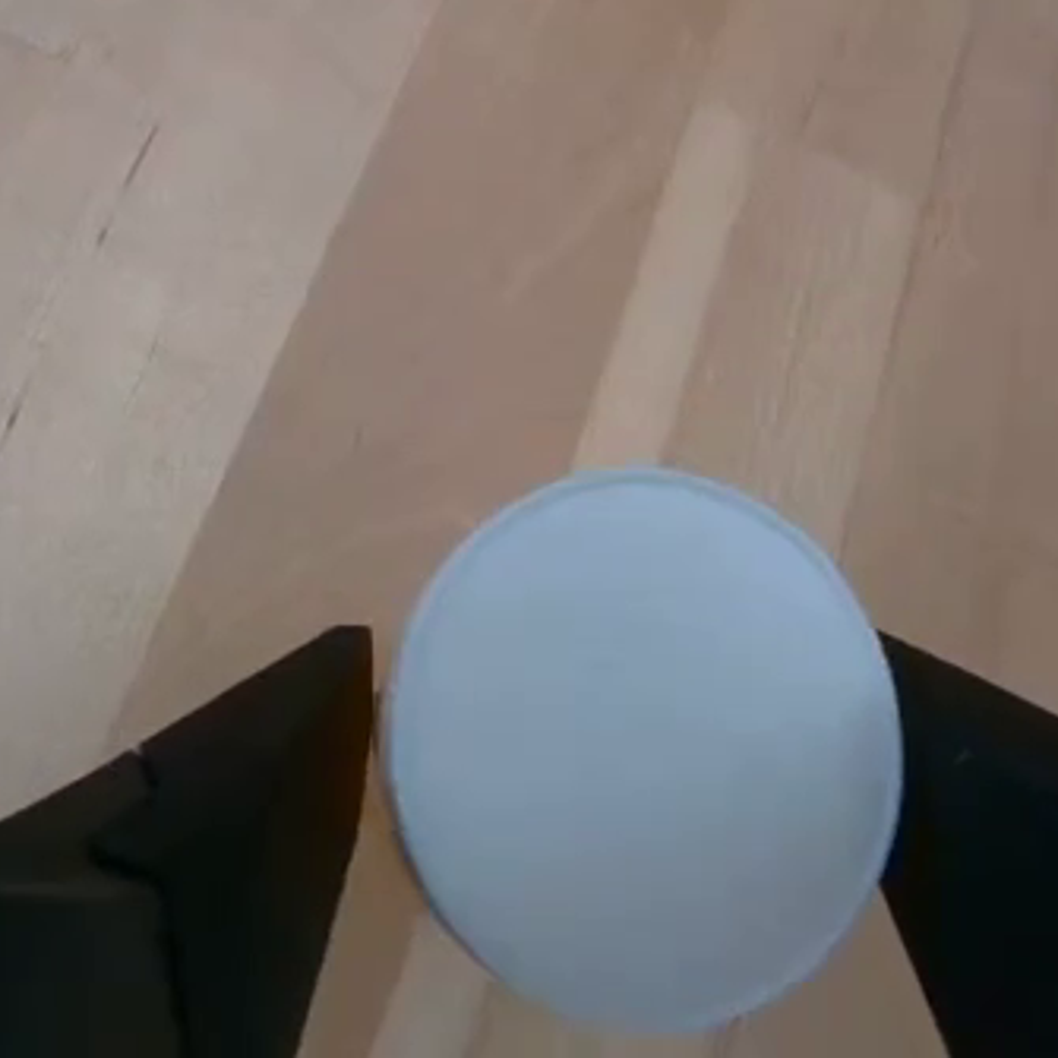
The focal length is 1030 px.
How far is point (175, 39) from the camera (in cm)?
16.3
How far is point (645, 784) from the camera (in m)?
0.088
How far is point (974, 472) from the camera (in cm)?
18.1
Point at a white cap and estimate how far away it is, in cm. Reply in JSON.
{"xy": [645, 727], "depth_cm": 8.9}
